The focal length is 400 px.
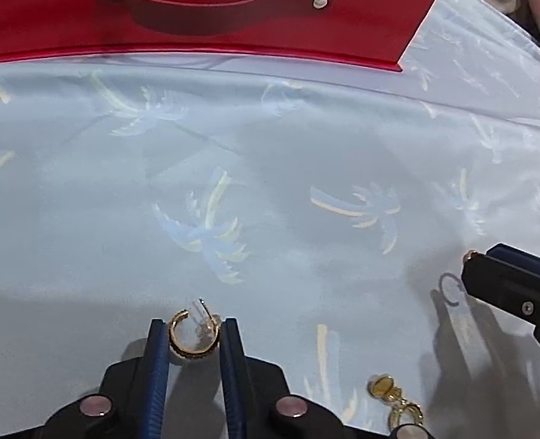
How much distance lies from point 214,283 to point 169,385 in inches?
1.65

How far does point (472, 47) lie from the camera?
17.21 inches

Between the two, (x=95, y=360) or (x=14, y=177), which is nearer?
(x=95, y=360)

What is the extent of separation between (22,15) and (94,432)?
225mm

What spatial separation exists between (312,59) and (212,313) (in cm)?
20.8

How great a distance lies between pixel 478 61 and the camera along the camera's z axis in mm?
411

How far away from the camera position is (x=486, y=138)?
0.918 ft

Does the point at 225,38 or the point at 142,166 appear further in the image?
the point at 225,38

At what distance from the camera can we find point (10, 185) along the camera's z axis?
5.58 inches

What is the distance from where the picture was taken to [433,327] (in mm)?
163

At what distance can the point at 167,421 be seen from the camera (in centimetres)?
11.1

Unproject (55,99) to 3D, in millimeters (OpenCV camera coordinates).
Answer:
(-106, -62, 173)

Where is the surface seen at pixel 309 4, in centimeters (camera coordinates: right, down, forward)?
(3.1, -13.9, 23.2)

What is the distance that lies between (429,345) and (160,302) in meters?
0.11

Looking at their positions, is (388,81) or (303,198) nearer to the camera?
(303,198)

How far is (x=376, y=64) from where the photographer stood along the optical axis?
297mm

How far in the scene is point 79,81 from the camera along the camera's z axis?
0.584 ft

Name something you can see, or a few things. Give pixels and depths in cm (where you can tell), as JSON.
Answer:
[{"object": "bed", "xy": [0, 209], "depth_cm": 13.4}, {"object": "dark-banded gold hoop", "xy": [190, 341]}, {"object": "open red box", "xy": [193, 22], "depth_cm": 19.1}]
